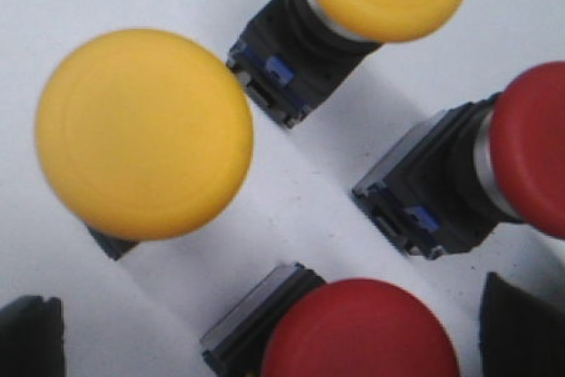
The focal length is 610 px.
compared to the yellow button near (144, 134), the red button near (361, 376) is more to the right in this shot.
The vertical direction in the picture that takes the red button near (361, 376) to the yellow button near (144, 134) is up.
